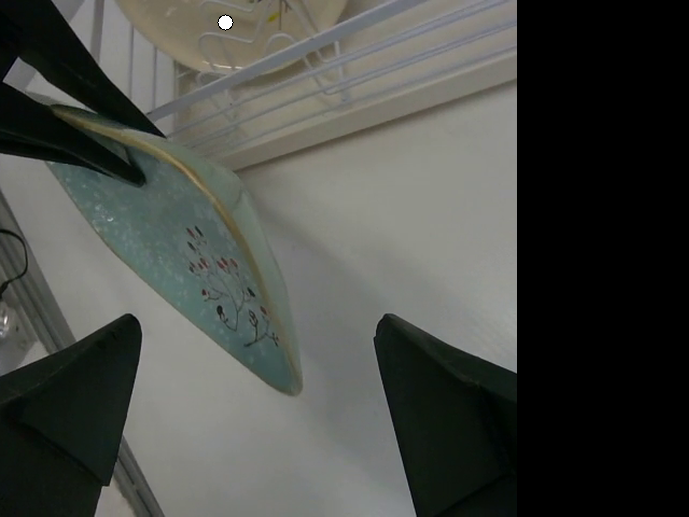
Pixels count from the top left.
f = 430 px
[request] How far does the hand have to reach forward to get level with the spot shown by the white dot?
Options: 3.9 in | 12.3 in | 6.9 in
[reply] 12.3 in
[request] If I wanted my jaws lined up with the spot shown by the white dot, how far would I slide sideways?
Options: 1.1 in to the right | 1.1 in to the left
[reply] 1.1 in to the left
